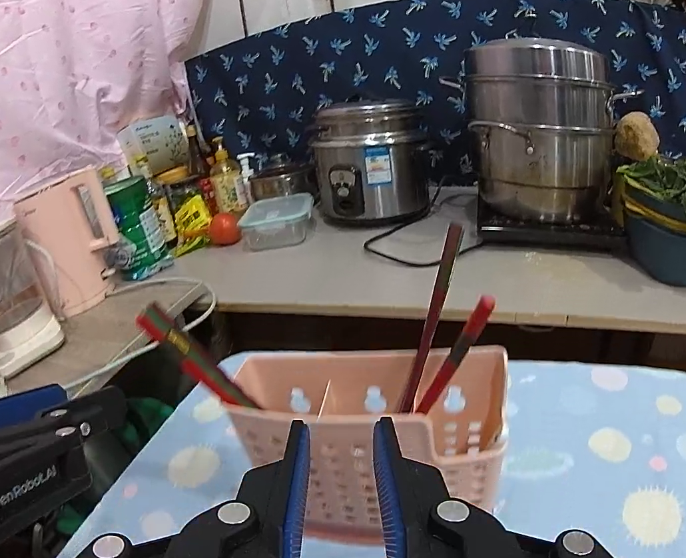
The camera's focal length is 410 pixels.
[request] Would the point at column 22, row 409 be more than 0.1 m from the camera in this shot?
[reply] Yes
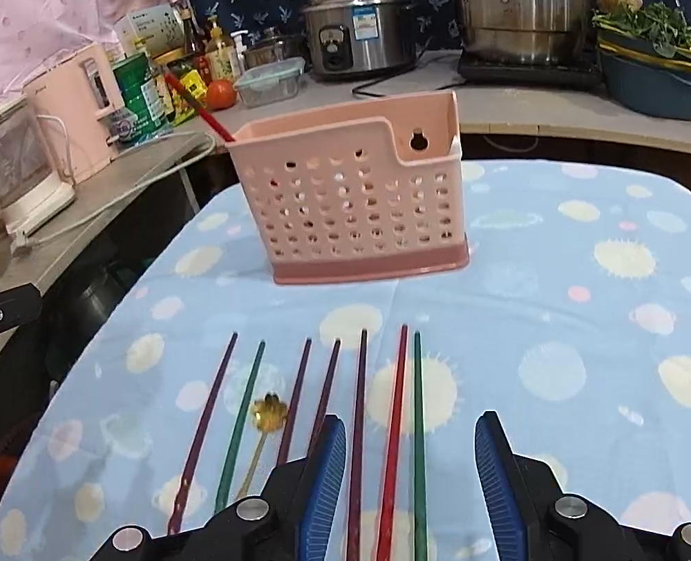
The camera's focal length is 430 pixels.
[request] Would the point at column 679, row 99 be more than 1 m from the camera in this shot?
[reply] No
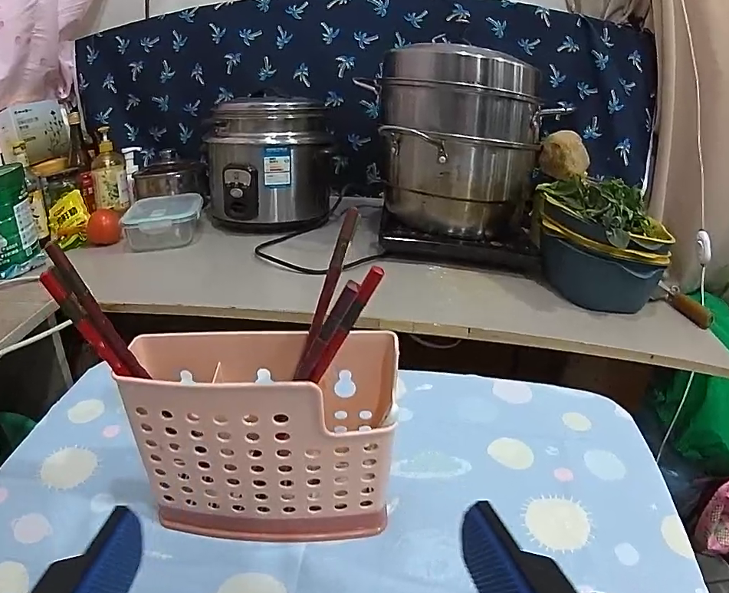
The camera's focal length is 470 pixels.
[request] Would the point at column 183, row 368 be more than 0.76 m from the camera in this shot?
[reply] No
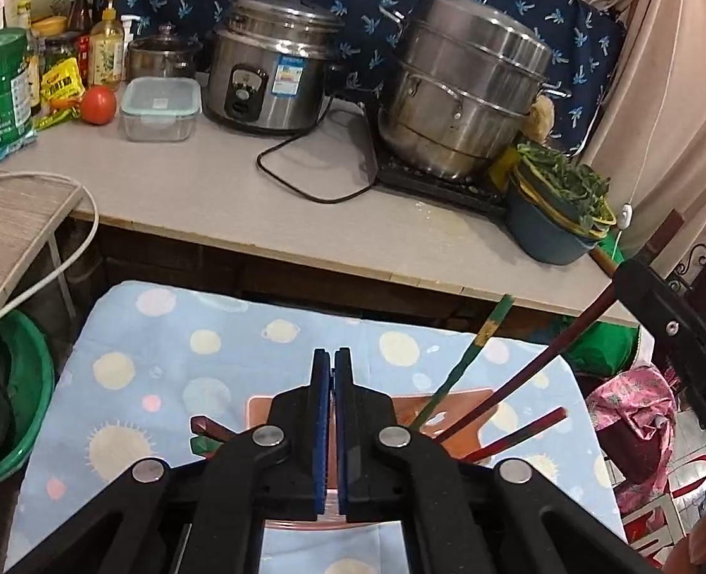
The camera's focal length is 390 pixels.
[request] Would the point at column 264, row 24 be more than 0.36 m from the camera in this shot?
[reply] Yes
